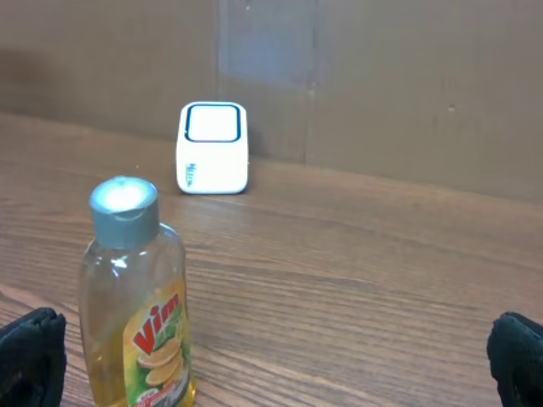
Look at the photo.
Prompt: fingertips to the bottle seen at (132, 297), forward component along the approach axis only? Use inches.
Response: Roughly 3.8 inches ahead of the tips.

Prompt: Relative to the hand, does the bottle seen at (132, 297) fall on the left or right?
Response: It's left for the bottle seen at (132, 297).

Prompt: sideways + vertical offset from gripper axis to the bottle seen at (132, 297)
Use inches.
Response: Move 3.1 inches to the left and 2.9 inches down.

